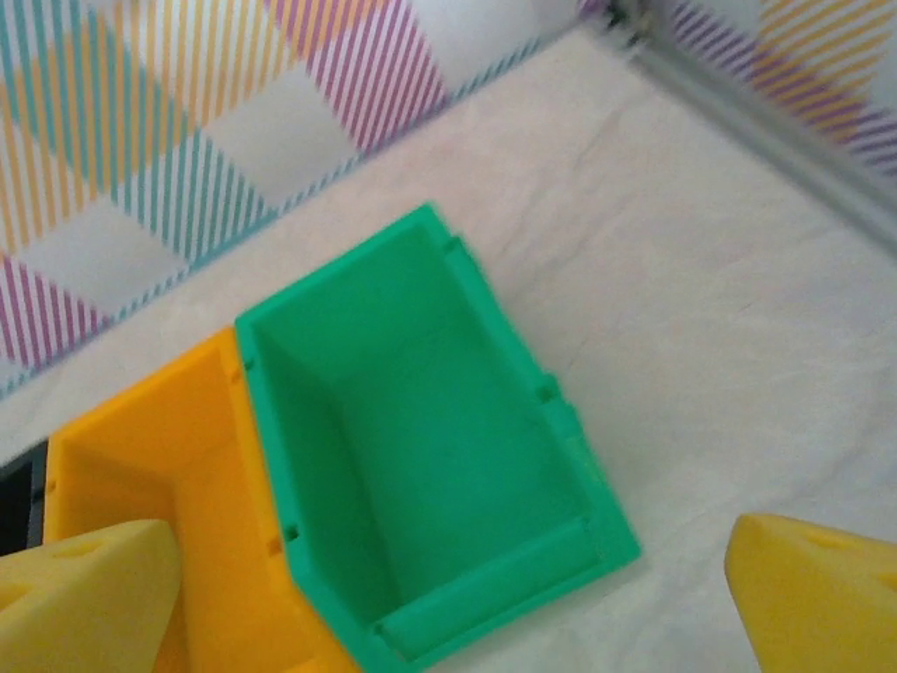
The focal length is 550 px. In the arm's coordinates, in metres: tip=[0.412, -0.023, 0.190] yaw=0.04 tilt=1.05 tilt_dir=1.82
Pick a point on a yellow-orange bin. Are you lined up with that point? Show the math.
Yellow-orange bin: at (170, 452)
Spot straight below the gripper: (590, 624)
Offset right in the picture ≈ -0.231 m
Offset up in the picture ≈ 0.096 m
Picture right, in the arm's axes = (cos(yaw), sin(yaw)) = (cos(0.04), sin(0.04)) = (0.999, 0.040)
Picture up, in the arm's axes = (-sin(yaw), cos(yaw)) = (-0.040, 0.999)
Move = offset right × picture right + offset up × picture up = -0.231 × (0.999, 0.040) + 0.096 × (-0.040, 0.999) = (-0.235, 0.087) m
Target = tip + move = (0.412, -0.023) + (-0.235, 0.087) = (0.177, 0.064) m
Distance to move = √((-0.235)² + 0.087²) = 0.251 m
Lined up (within 0.02 m)? 0.251 ≥ 0.02, so no
